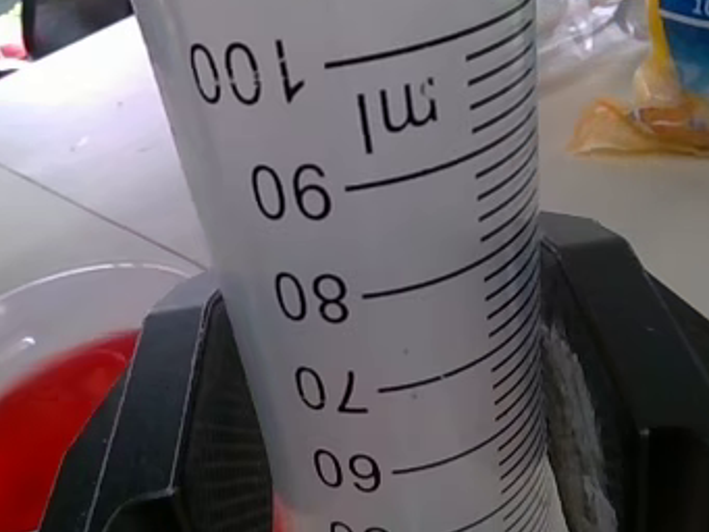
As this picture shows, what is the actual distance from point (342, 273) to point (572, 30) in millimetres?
417

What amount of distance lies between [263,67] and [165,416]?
0.096 ft

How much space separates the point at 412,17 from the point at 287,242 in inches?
0.83

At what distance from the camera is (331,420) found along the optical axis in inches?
3.13

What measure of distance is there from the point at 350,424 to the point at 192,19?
0.131 feet

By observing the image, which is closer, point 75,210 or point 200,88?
point 200,88

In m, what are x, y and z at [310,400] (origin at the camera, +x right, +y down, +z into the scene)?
(-0.004, 0.013, 0.078)

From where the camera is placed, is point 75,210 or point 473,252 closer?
point 473,252

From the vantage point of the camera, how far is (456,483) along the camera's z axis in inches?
3.36

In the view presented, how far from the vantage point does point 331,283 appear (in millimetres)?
70

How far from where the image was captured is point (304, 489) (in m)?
0.087

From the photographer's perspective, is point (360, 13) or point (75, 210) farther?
point (75, 210)

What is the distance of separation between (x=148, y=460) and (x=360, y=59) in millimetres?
35

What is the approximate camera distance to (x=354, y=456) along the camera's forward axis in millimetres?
82

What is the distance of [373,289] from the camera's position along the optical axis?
0.231ft

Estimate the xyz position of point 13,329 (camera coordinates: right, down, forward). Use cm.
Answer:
(-9.1, 1.7, 21.6)

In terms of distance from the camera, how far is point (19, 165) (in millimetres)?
481

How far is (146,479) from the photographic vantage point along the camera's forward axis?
6.2cm

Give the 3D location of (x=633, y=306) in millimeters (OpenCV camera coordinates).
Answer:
(24, 3, 72)

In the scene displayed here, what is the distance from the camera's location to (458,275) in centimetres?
7.2
